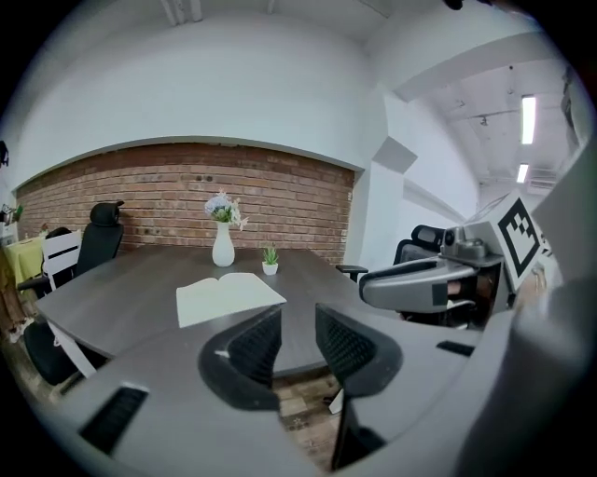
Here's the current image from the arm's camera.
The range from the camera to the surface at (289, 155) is 35.8 in.
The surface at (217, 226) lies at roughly 23.2 in from the camera.
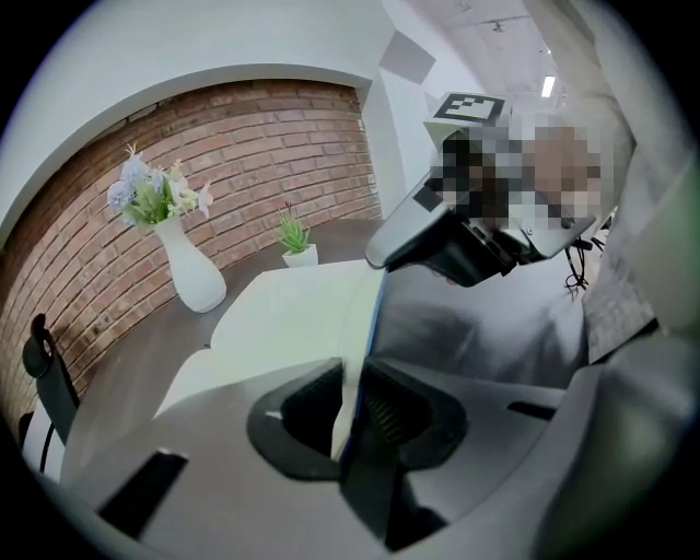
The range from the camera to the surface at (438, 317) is 6.4 in.
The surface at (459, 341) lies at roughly 5.2 in from the camera.
